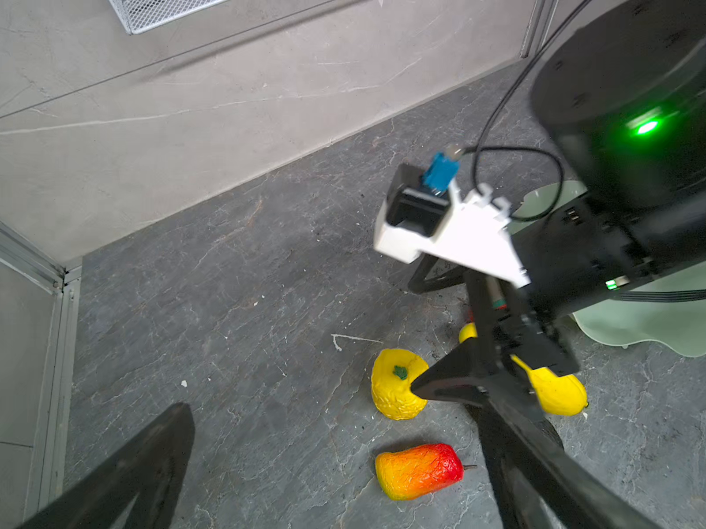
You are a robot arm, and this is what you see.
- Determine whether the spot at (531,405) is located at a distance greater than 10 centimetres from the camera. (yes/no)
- Yes
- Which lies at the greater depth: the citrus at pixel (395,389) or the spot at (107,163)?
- The spot at (107,163).
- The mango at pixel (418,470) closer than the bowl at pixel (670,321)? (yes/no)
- Yes
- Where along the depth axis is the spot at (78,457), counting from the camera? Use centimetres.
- Looks like 35.2 centimetres.
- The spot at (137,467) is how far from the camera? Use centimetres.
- Its depth is about 6.9 centimetres.
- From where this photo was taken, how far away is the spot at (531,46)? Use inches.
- I'd estimate 28.8 inches.
